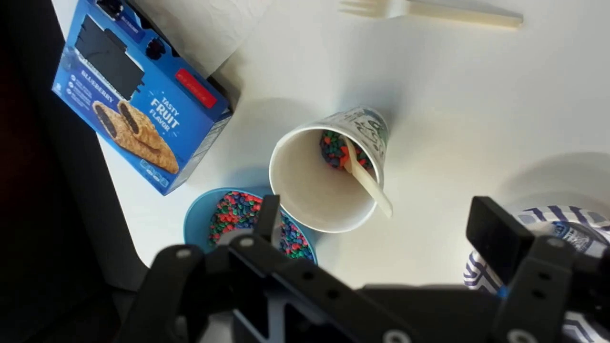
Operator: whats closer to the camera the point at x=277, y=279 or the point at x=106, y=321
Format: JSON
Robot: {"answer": "point at x=277, y=279"}
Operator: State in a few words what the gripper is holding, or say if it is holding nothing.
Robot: Nothing, its jaws are open
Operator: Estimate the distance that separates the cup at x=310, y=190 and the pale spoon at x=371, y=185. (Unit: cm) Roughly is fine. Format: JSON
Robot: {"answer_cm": 7}
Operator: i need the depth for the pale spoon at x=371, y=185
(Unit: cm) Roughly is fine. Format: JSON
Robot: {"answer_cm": 25}
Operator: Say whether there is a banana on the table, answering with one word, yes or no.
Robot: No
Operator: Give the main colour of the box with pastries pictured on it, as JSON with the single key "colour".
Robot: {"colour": "blue"}
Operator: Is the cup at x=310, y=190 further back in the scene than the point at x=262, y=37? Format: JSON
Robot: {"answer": false}
